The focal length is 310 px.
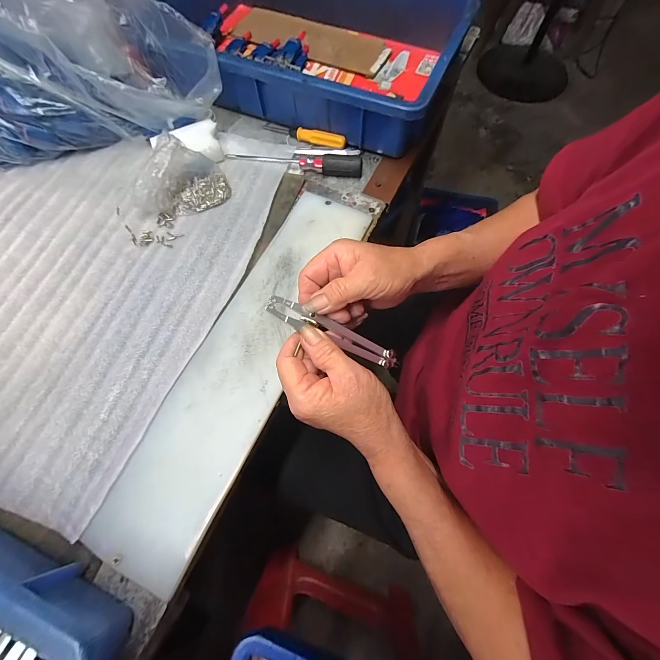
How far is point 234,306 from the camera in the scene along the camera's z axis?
0.314m

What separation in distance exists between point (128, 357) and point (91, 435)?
0.247ft

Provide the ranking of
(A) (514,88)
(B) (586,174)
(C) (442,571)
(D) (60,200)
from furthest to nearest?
(A) (514,88)
(D) (60,200)
(B) (586,174)
(C) (442,571)

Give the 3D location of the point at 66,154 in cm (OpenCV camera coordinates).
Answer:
(-35.0, -23.2, 40.7)

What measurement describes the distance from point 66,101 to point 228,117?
0.190 metres

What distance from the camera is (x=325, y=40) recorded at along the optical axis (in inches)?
19.50

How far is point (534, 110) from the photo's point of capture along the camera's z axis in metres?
1.535

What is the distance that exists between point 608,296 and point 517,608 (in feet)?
0.634

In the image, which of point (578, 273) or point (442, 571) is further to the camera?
point (442, 571)

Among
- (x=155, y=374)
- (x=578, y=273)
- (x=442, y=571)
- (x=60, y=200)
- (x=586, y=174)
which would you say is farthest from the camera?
(x=60, y=200)

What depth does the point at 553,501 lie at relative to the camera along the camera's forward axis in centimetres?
15.8

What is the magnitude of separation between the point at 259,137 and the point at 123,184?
190mm

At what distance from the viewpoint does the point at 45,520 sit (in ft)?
0.809

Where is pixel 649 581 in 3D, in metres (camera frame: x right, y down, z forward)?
(0.120, 0.094, 0.115)

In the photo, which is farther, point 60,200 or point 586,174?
point 60,200

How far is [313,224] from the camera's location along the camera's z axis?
0.361m

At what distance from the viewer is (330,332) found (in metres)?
0.255

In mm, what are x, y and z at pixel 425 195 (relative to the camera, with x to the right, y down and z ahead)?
(371, -520, 1189)

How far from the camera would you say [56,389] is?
29.0 cm

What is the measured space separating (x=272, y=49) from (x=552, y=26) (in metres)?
2.090

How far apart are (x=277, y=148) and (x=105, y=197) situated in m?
0.227

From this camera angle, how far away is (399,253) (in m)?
0.247
